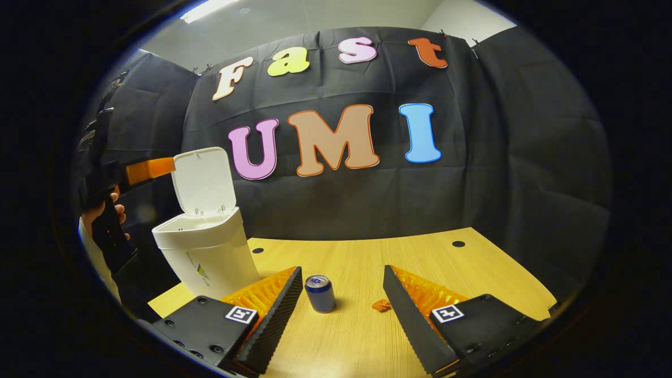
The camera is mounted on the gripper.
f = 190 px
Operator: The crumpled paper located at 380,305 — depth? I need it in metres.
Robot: 0.350 metres.
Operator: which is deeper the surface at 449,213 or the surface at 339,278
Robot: The surface at 449,213.
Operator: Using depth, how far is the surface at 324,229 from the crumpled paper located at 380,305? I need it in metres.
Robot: 0.514 metres.
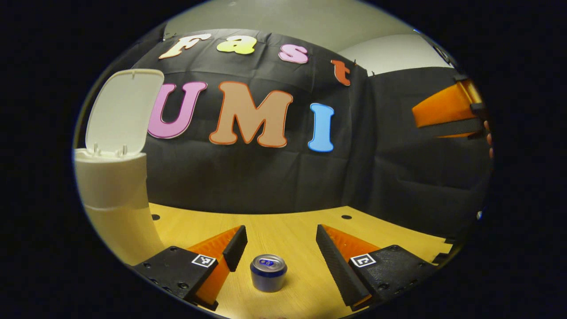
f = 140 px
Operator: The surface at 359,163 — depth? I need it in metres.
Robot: 0.711 metres.
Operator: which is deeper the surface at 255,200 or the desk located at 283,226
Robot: The surface at 255,200.
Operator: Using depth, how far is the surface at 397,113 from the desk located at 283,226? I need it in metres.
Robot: 1.015 metres.
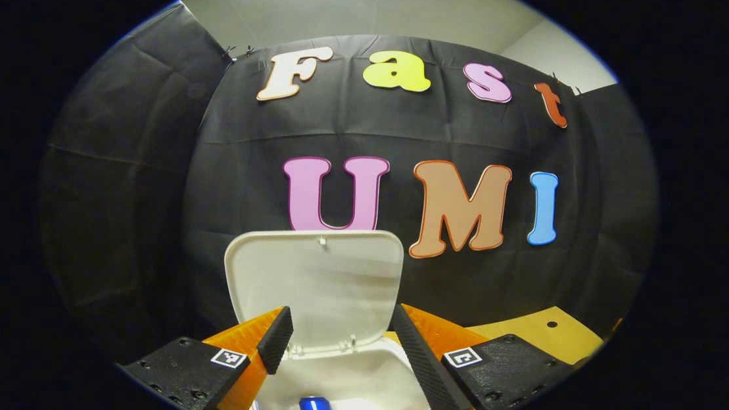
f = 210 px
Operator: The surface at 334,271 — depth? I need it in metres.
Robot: 0.193 metres.
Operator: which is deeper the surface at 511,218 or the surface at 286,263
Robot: The surface at 511,218.
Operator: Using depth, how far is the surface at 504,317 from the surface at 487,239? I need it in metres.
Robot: 0.398 metres.
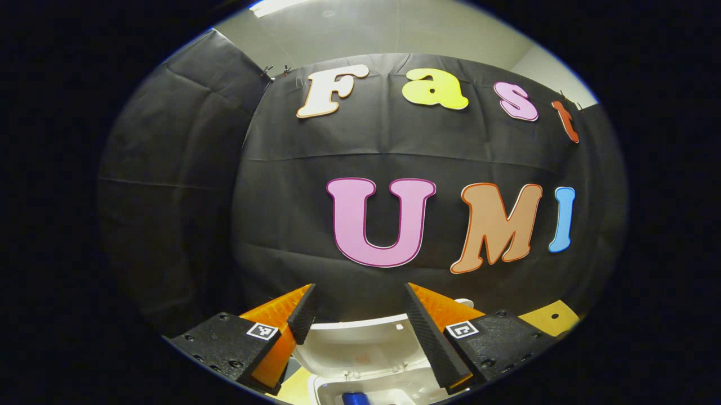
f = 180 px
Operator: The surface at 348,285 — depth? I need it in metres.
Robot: 0.516 metres.
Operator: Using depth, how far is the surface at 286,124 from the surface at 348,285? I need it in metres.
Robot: 0.678 metres.
